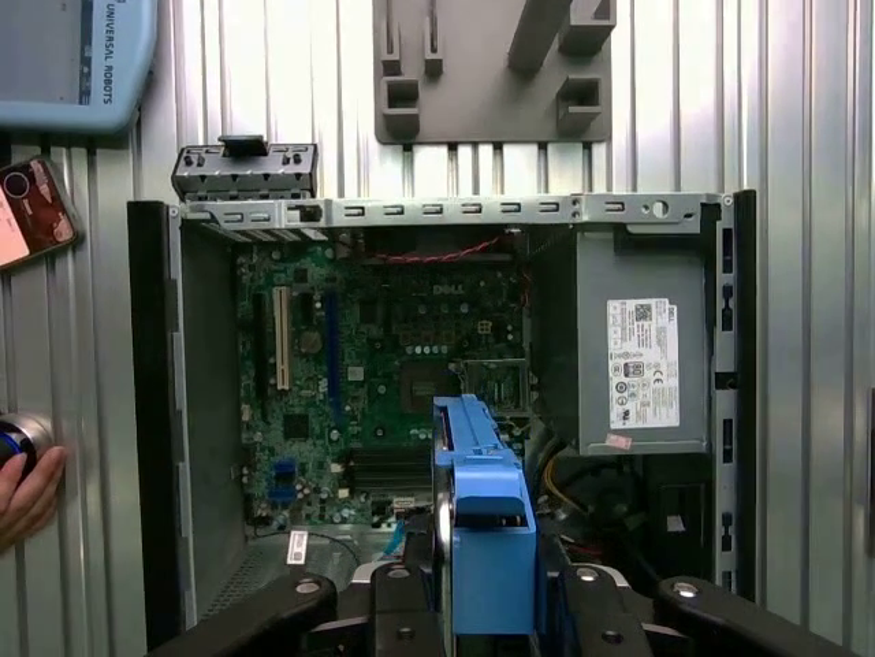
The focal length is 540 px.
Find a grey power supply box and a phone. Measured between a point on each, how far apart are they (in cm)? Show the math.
Grey power supply box: at (643, 355), depth ~ 32.4 cm
Phone: at (36, 207), depth ~ 45.7 cm
Offset across the image ~ 48.2 cm
Depth offset = 45.7 - 32.4 = 13.3 cm
Total distance = sqrt(offset across the image**2 + depth offset**2) = sqrt(48.2**2 + 13.3**2) = 50.0 cm
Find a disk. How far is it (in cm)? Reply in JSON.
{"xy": [483, 512], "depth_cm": 13.8}
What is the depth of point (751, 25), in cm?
47.5
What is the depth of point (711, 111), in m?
0.48
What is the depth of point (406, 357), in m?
0.46
